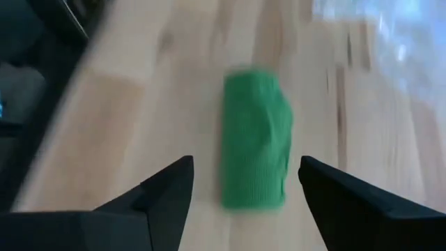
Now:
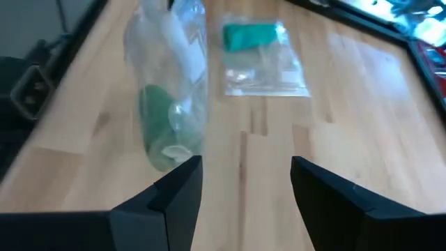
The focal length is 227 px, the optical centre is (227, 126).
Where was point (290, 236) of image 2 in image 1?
hidden
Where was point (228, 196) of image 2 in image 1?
[324, 145]
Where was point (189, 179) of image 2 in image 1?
on the gripper
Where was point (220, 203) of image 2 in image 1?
[315, 153]
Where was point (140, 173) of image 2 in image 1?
[215, 110]
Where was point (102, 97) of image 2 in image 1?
[162, 14]
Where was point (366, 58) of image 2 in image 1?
out of view
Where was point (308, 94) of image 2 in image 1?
[423, 19]
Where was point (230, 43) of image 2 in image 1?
out of view
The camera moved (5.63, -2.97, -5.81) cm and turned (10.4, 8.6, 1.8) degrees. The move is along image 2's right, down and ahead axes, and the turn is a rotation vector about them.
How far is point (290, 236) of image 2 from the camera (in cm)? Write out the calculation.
In image 1: hidden, so can't triangulate
Depth: about 26.6 cm
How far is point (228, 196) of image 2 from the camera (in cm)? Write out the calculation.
In image 1: (324, 145)
Lens distortion: small
With the camera's turn undone = (324, 145) rotated by (-10.4, -8.6, -1.8) degrees = (289, 183)
Disparity in x = 289 - 228 = 61 px
Pixels from centre = 289 - 227 = 62 px
Depth = (focal length * move right - pixels from centre * move ahead) / disparity = (227 * 5.63 - 62 * (-5.81)) / 61 = (1278.01 - (-360.22)) / 61 = 1638.23 / 61 = 26.9 cm
